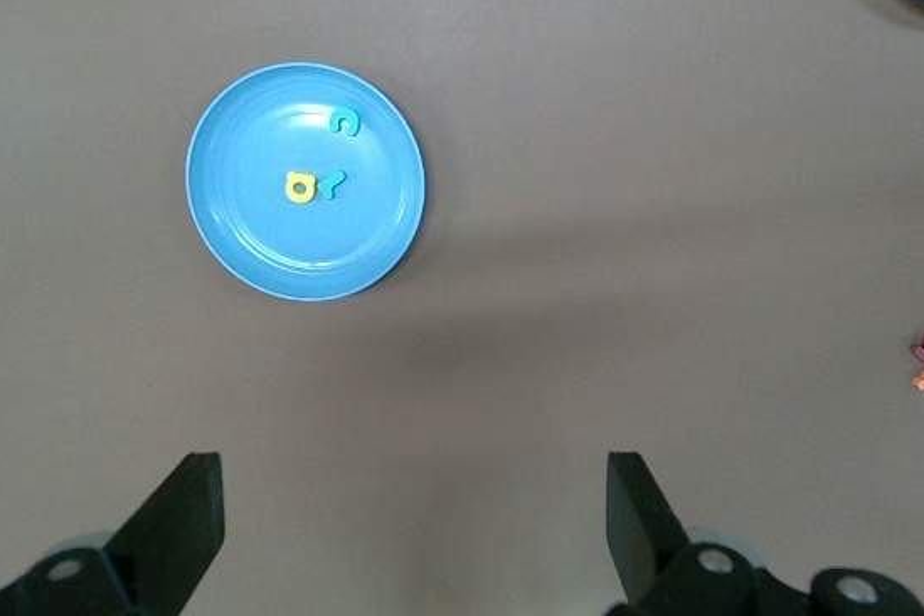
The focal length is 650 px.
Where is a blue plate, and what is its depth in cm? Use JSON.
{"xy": [305, 162], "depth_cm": 54.9}
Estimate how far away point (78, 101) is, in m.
0.552
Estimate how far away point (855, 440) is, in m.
0.587
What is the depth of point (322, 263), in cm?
56.3
